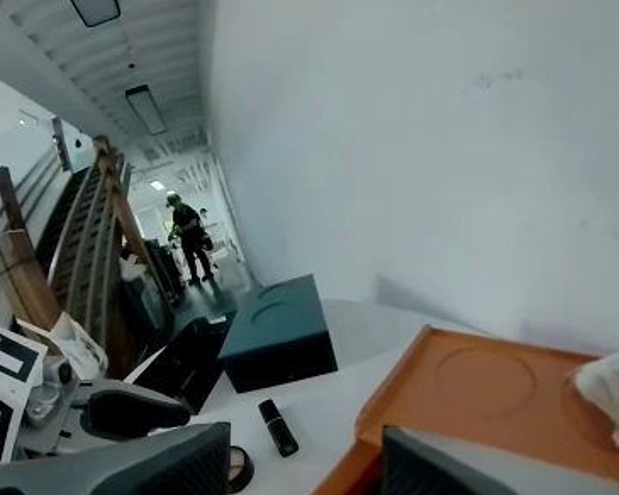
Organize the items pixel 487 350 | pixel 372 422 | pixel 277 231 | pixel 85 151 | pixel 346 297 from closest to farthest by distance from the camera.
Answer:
pixel 372 422 < pixel 487 350 < pixel 346 297 < pixel 277 231 < pixel 85 151

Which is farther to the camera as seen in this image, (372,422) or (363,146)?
(363,146)

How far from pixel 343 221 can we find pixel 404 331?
0.356 metres

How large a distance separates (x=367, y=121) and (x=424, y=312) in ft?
1.184

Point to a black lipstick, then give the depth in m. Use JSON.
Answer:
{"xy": [273, 429], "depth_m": 0.220}

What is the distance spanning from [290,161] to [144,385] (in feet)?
2.576

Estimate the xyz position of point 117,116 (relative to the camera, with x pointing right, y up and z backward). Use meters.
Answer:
(-2.278, 1.720, -2.660)

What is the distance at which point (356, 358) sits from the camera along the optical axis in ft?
1.096

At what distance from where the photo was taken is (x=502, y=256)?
275mm

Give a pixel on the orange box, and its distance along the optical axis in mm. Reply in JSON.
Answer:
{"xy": [490, 387], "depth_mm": 154}

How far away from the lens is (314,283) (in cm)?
47.0

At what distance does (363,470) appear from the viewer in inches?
5.82

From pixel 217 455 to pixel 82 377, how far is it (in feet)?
4.582

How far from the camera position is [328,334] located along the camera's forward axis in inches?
11.92

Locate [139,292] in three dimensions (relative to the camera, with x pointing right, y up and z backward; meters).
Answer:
(-1.643, -0.374, -2.196)

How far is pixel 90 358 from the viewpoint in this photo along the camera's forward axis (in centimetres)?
89.6

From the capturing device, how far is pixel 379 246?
0.537 metres

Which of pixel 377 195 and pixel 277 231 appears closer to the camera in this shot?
pixel 377 195

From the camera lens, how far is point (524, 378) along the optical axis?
148mm
